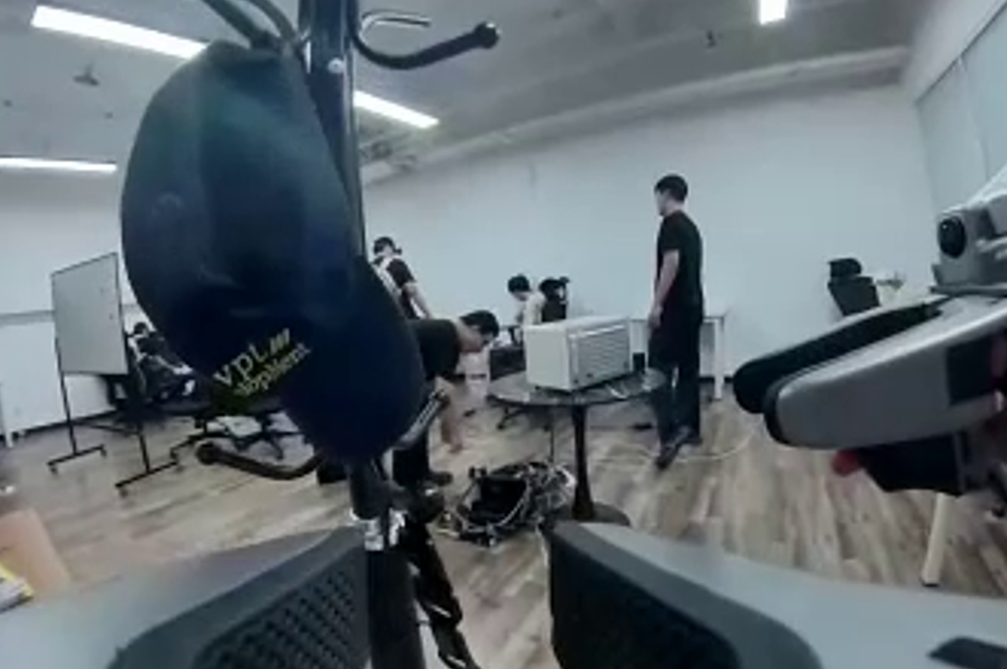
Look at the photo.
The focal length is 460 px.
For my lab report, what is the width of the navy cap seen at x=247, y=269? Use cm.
12.4 cm
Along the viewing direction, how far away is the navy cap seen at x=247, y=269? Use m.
0.233 m
